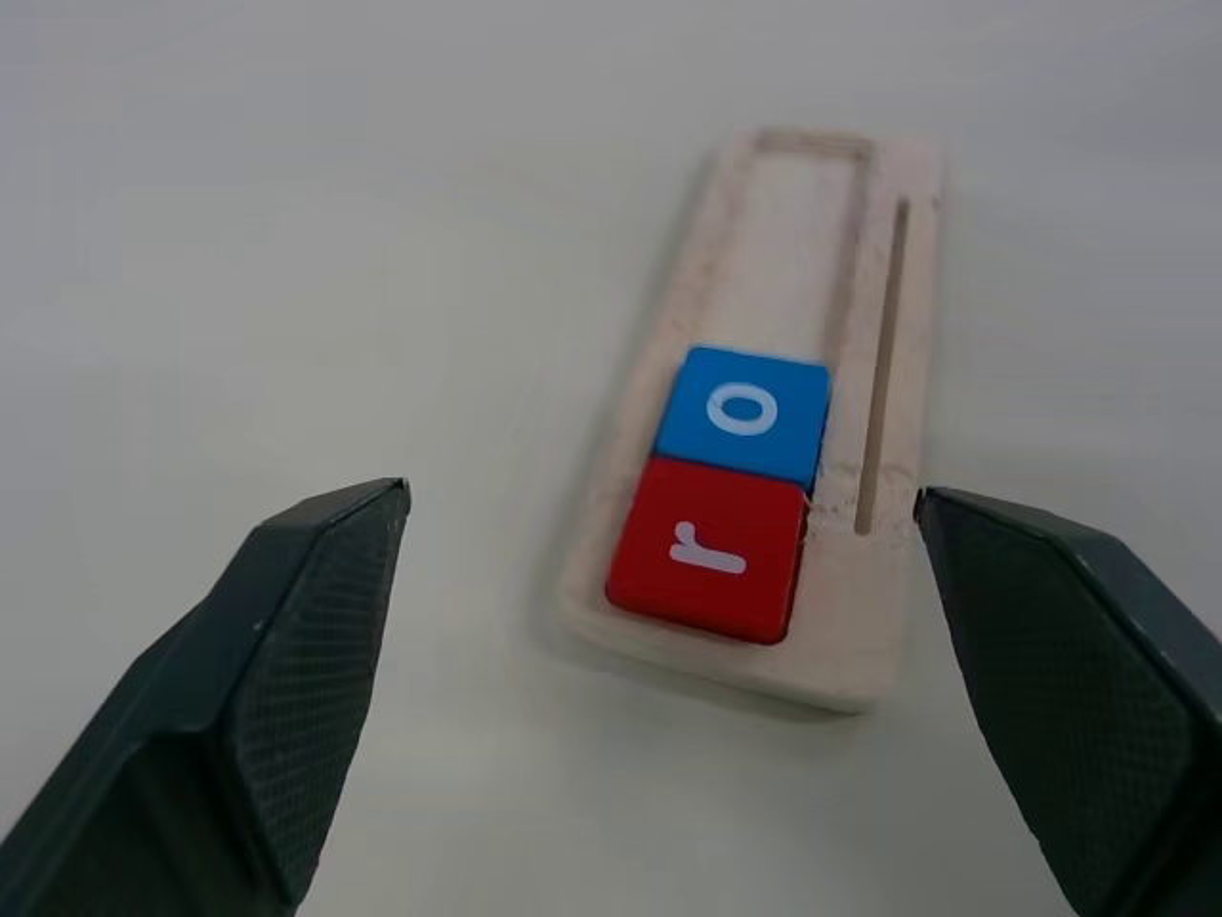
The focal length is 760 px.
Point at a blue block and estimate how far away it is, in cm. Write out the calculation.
Location: (745, 411)
Opposite edges: (673, 394), (823, 429)
Apparent size = √((823 − 673)² + (429 − 394)²) = 154 px
Physical size ≈ 3.1 cm
Distance from the camera = focal length × physical size ÷ apparent size = 760 × 3.1 ÷ 154 = 15.3 cm
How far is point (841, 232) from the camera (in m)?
0.193
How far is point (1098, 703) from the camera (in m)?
0.066
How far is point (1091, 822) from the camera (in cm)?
6.7
